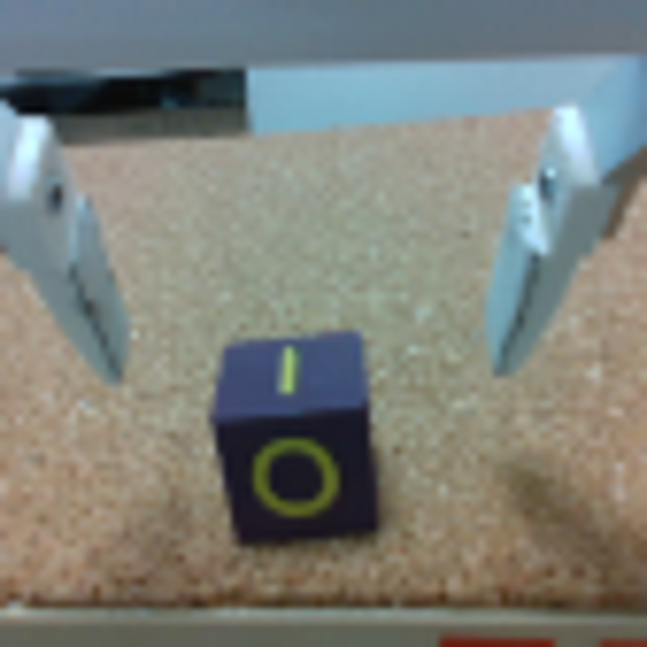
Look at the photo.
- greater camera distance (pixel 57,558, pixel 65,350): Pixel 65,350
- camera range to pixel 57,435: 24 cm
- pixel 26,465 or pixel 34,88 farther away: Pixel 34,88
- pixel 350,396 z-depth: 18 cm
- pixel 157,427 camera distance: 24 cm
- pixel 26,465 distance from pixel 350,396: 11 cm
